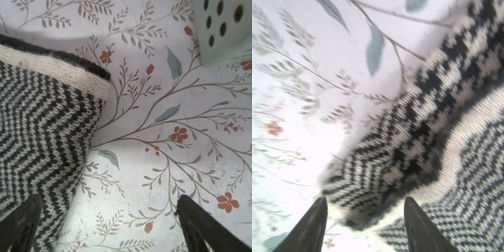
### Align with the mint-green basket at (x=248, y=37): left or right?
right

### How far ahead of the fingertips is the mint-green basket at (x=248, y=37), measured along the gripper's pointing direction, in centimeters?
3 cm

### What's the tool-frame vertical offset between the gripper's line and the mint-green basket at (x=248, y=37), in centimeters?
9 cm up

